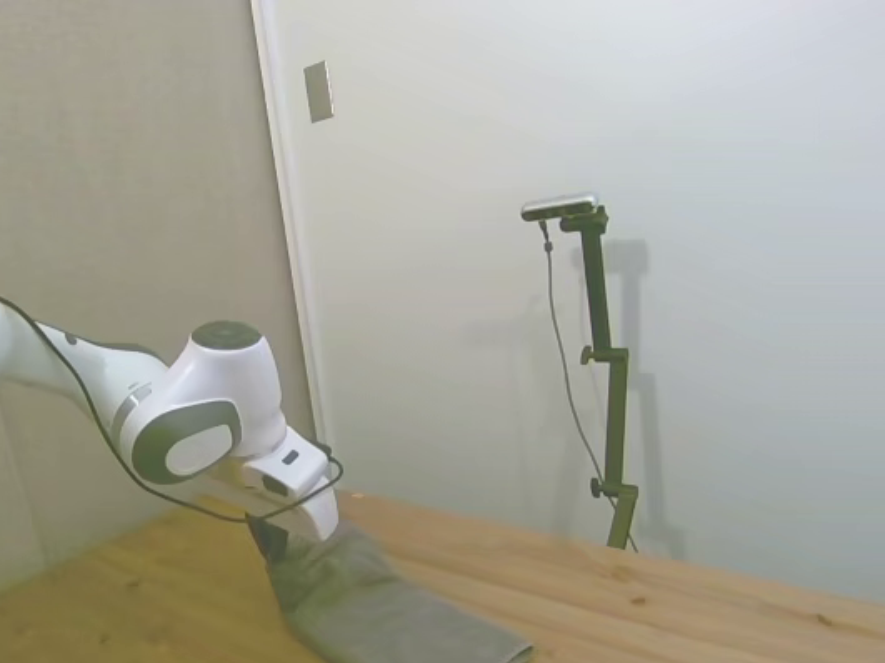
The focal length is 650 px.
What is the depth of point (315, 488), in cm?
72.2
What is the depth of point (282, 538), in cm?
83.3
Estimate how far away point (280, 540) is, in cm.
83.0
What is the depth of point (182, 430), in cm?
60.8
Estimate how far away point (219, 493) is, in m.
0.811
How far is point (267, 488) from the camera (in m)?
0.714
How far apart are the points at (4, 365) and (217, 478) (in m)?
0.334
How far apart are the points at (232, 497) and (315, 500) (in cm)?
13.3
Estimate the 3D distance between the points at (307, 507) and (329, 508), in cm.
3.7
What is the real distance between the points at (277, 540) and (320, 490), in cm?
13.5
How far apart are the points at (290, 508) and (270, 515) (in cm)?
4.3
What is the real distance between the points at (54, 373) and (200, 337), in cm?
14.5
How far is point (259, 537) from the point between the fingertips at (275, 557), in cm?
4.6
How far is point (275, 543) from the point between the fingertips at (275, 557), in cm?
4.8
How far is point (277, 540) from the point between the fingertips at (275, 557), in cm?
5.1
